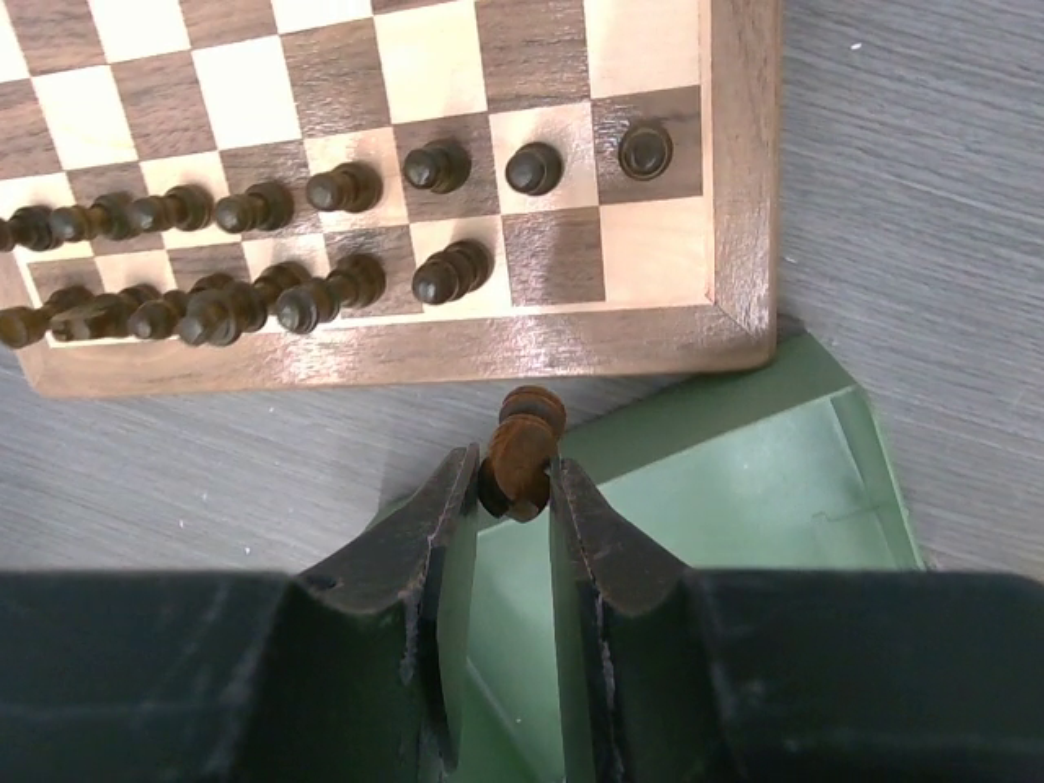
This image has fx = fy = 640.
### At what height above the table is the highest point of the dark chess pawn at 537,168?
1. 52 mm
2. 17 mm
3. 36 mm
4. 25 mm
1.

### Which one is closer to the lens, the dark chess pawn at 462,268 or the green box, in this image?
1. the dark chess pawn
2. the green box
1.

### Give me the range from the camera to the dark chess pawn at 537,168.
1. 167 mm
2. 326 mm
1.

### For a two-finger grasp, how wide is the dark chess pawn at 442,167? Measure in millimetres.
14 mm

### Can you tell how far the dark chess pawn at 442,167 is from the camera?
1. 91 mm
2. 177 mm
2.

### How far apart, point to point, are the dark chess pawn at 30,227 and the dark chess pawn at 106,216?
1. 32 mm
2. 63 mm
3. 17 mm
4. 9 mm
1.

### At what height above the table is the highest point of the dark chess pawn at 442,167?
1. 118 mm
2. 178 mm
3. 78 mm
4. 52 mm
4.

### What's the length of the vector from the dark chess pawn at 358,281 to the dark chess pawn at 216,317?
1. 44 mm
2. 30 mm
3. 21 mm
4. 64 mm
1.

